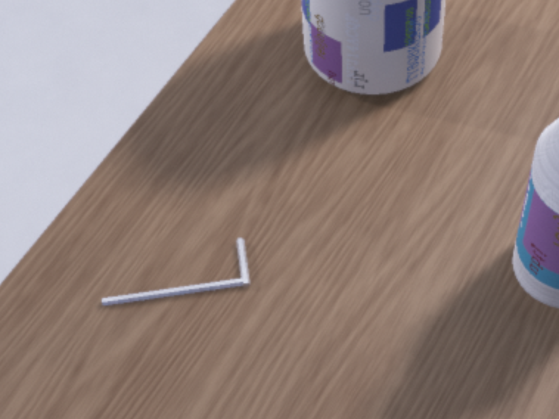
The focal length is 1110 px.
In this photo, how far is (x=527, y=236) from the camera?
18.13 inches

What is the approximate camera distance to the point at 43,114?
151.3 centimetres

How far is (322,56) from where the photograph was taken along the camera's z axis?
54.3 centimetres

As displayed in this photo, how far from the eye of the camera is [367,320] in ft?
1.583

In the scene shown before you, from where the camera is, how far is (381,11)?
50.1 centimetres

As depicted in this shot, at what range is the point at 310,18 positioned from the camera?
20.88 inches

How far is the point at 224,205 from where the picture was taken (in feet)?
1.715

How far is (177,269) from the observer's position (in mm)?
504
